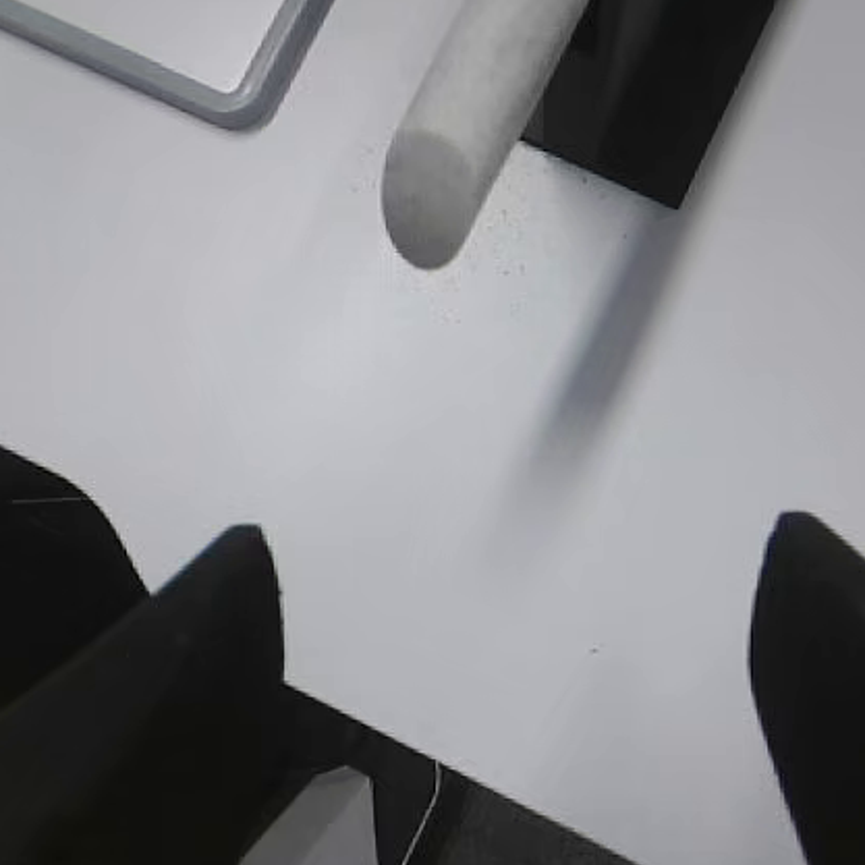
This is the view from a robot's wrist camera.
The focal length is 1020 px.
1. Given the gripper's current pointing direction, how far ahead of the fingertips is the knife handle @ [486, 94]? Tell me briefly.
87 millimeters forward.
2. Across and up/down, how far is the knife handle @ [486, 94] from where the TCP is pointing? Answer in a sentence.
You'd go 4 millimeters left and 46 millimeters up.
